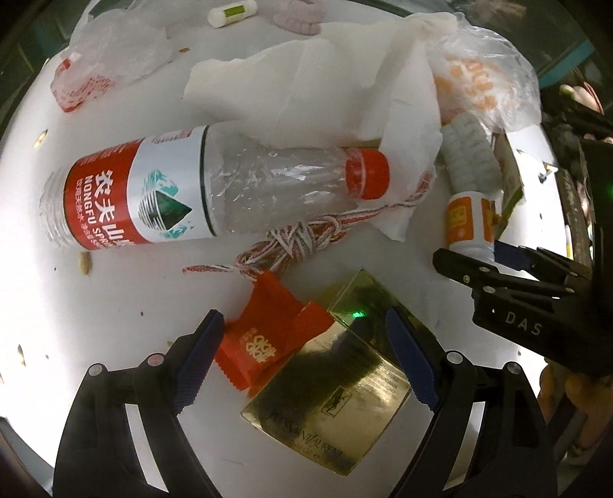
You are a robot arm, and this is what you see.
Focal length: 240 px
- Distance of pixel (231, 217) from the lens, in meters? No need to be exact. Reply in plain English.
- I'd say 0.11 metres.
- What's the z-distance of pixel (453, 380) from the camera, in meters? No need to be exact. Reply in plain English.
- Looks like 0.06 metres.
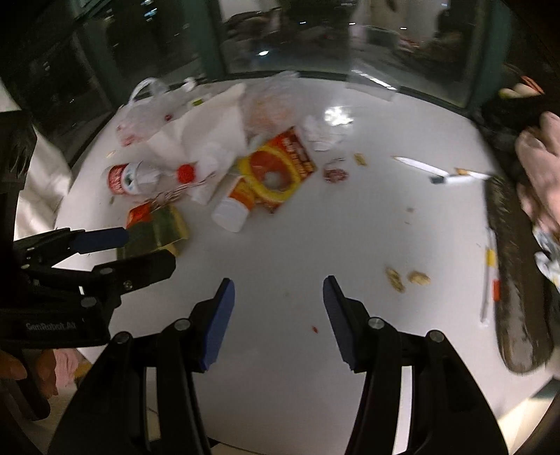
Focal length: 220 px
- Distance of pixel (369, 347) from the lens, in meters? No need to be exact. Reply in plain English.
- I'd say 0.06 metres.
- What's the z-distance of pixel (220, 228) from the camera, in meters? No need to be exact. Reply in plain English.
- Looks like 0.29 metres.
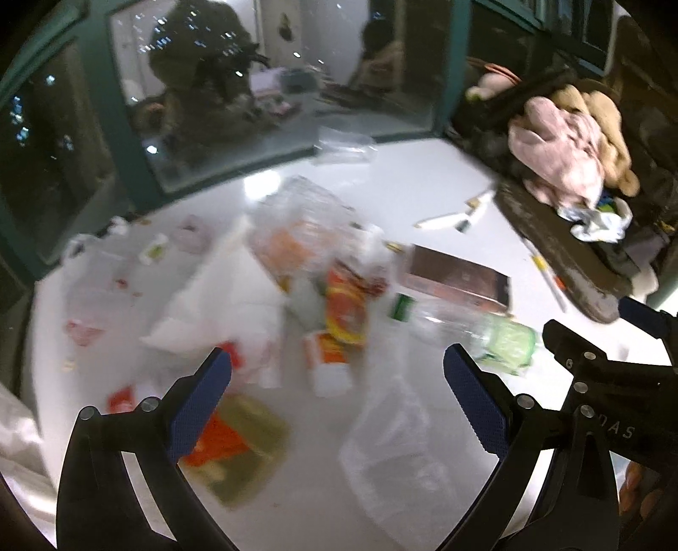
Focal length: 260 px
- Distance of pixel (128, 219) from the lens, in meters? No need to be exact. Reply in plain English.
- I'd say 0.47 metres.
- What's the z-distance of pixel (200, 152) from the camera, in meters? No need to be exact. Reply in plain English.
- Looks like 0.47 metres.
